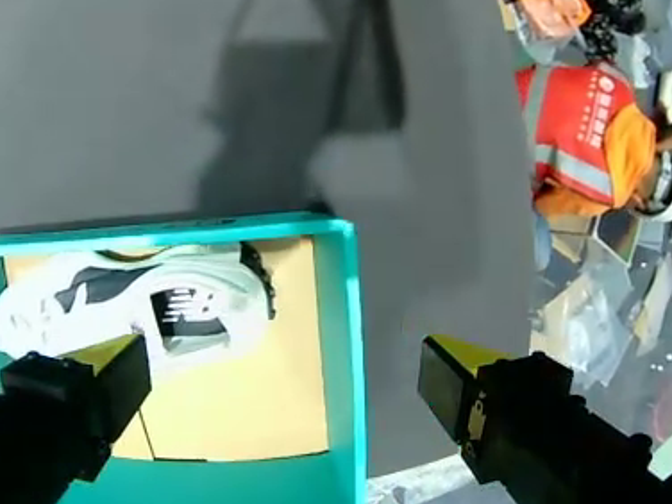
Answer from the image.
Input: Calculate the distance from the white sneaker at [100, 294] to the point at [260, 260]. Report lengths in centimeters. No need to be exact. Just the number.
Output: 16
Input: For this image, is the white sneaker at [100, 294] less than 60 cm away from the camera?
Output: Yes.
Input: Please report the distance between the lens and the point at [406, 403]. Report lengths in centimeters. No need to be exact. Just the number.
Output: 44
